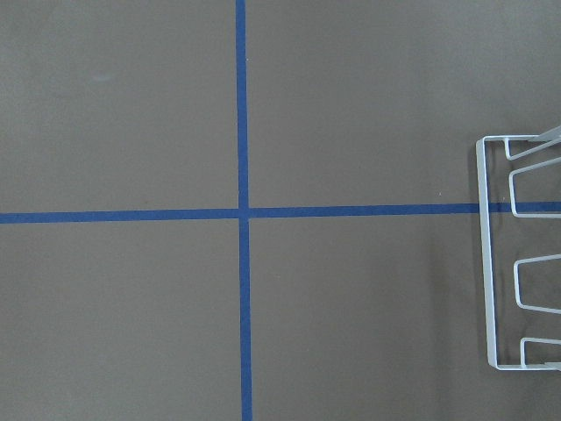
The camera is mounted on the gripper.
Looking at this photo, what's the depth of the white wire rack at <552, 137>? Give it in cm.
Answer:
It's roughly 41.1 centimeters from the lens.
